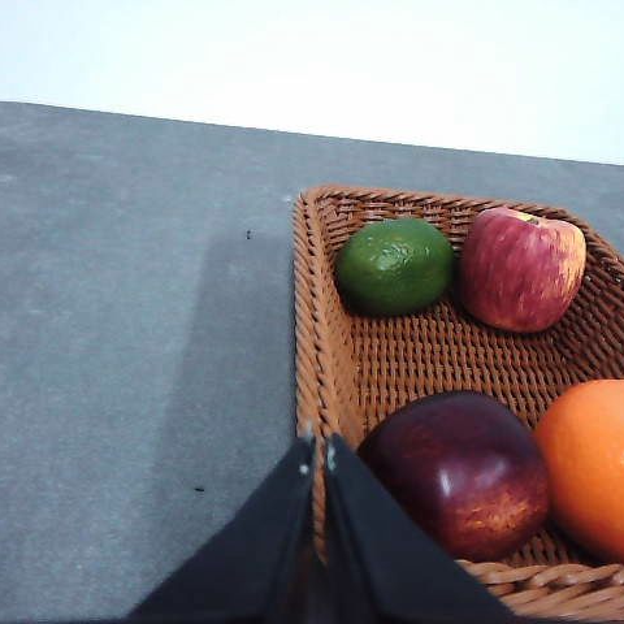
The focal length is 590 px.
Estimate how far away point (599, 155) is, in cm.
73.6
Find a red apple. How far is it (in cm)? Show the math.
Pixel: (523, 260)
Opposite edges: (460, 258), (579, 285)
Size in pixels = √((579 - 460)² + (285 - 258)²) = 122 px
Real size ≈ 6.8 cm
Depth = focal length · real size / size in pixels = 590 · 6.8 / 122 = 32.9 cm
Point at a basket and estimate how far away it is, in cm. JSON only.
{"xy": [362, 364], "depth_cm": 32.4}
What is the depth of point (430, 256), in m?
0.344
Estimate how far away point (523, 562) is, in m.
0.226
